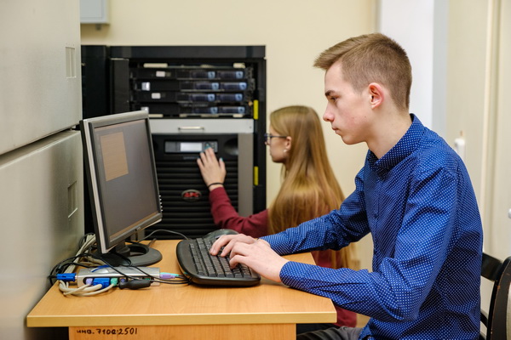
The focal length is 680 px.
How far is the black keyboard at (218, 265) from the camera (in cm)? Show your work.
Endpoints: (184, 274), (258, 274)
Real size ≈ 17.9 cm
Apparent size = 258 - 184 = 74 px
Depth = focal length · real size / apparent size = 680 · 17.9 / 74 = 164.5 cm
